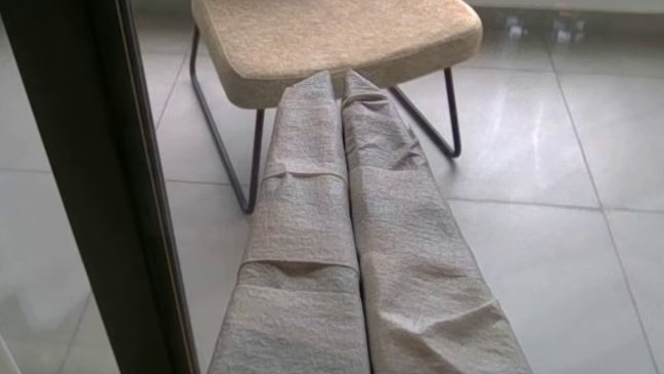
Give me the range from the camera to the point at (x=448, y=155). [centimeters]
About 183.3 cm from the camera.
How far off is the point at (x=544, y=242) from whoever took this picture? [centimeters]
It's 164.1 cm away.
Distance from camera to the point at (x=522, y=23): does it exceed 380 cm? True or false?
False.
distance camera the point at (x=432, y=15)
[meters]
The depth is 1.567 m.
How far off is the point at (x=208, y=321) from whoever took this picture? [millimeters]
Approximately 1429 mm.
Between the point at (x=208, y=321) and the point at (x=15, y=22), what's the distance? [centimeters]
Best guess: 97.6 cm.
